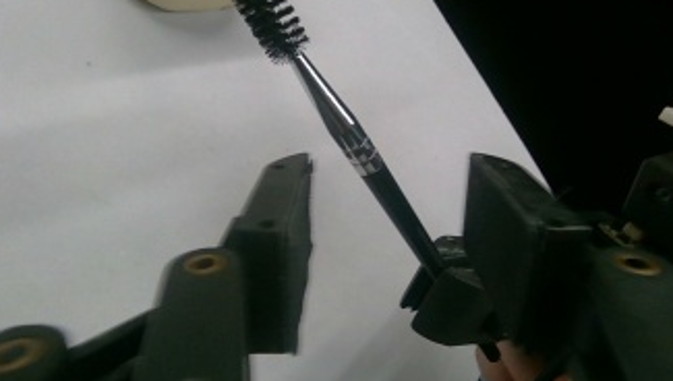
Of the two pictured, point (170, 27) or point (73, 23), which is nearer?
point (73, 23)

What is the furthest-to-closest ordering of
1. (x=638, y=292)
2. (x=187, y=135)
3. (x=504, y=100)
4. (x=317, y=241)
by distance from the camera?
(x=504, y=100) → (x=317, y=241) → (x=187, y=135) → (x=638, y=292)

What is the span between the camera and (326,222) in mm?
256

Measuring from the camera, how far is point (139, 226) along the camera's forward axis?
0.603 ft

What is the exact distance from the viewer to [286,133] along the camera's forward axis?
0.862 ft

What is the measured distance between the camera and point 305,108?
11.13 inches

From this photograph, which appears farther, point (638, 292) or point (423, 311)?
point (423, 311)

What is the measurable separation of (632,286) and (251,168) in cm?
19.3

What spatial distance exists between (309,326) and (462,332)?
0.11m

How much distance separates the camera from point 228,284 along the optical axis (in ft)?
0.22

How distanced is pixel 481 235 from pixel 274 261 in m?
0.05

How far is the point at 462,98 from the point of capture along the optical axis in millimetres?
449

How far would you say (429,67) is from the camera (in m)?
0.42

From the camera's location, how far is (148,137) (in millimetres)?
202

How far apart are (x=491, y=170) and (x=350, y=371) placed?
0.16 metres

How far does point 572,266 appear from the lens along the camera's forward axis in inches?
3.06

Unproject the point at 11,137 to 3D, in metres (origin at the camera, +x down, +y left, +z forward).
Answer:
(-0.019, 0.119, 0.165)

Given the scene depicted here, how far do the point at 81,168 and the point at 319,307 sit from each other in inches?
4.94

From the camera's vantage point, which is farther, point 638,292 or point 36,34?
point 36,34

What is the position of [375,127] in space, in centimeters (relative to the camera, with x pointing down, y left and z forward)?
(-4.6, -2.9, 32.8)

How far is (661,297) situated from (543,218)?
2.1 cm

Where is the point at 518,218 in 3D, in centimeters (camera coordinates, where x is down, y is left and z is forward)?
(0.5, -3.3, 8.1)

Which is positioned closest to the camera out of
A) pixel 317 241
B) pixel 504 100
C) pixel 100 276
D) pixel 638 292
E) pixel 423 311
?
pixel 638 292
